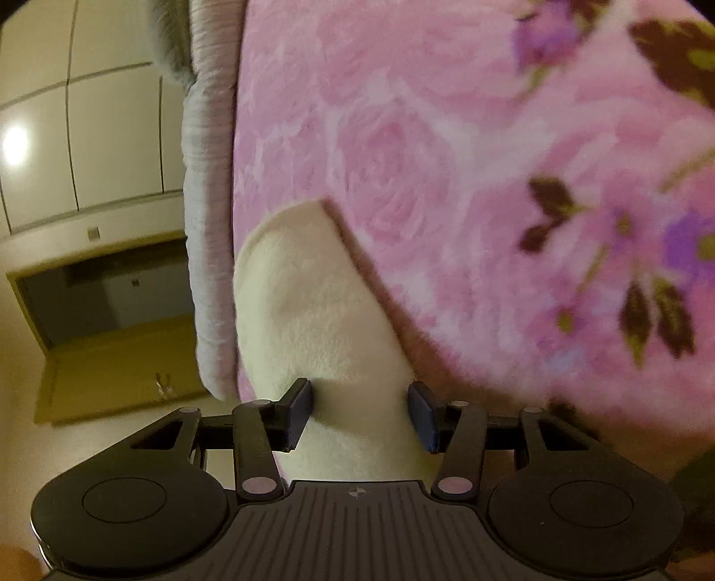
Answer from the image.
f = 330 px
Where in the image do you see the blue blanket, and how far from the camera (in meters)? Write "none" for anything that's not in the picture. none
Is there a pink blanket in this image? yes
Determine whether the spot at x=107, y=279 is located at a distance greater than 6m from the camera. no
